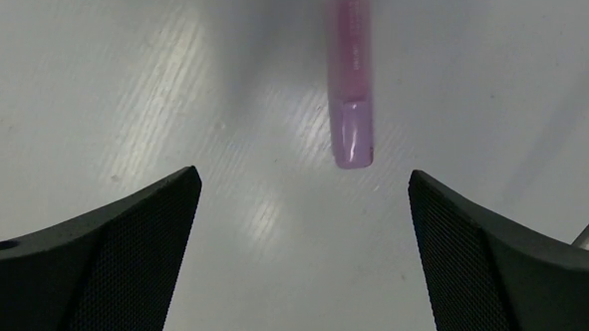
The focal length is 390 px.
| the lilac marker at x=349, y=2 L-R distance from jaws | Right 2cm. |
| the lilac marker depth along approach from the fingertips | 10cm. |
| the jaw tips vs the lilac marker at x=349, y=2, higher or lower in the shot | Lower. |
